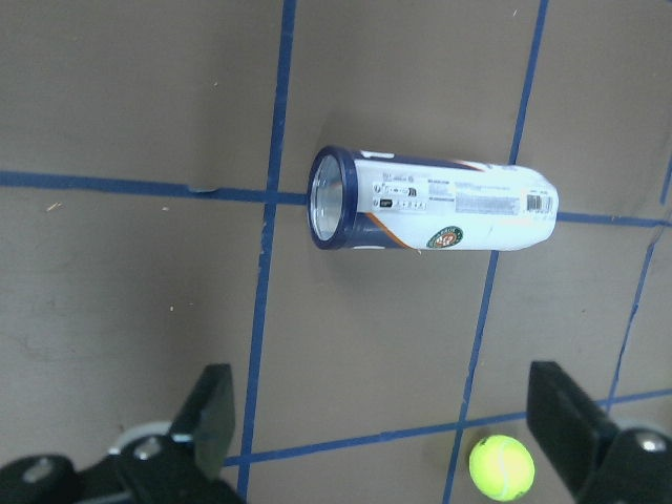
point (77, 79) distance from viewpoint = 32.3 centimeters
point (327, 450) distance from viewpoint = 47.7 centimeters
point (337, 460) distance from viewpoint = 48.5 centimeters
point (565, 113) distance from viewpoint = 49.8 centimeters
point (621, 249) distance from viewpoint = 58.2 centimeters
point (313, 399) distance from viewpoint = 45.7 centimeters
